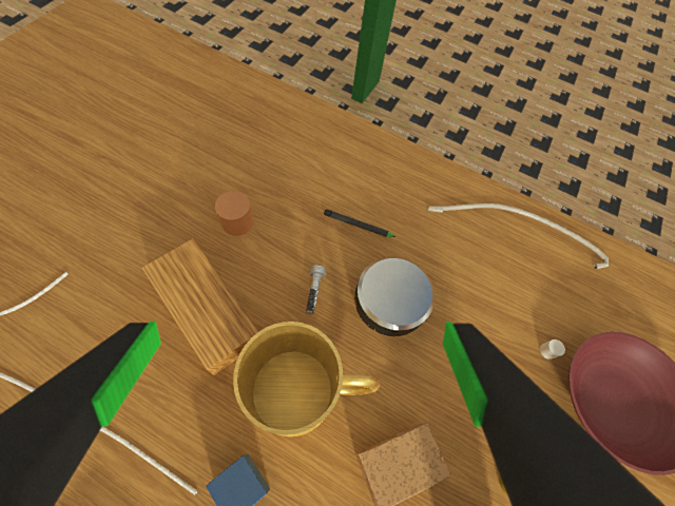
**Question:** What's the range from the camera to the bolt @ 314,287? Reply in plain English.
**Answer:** The range from the camera to the bolt @ 314,287 is 427 mm.

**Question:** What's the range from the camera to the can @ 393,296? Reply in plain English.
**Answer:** The range from the camera to the can @ 393,296 is 407 mm.

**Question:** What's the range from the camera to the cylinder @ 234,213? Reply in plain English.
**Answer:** The range from the camera to the cylinder @ 234,213 is 435 mm.

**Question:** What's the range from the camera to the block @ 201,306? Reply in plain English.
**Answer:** The range from the camera to the block @ 201,306 is 386 mm.

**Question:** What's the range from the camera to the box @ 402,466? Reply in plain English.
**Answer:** The range from the camera to the box @ 402,466 is 343 mm.

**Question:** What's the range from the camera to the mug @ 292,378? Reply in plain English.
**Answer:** The range from the camera to the mug @ 292,378 is 392 mm.

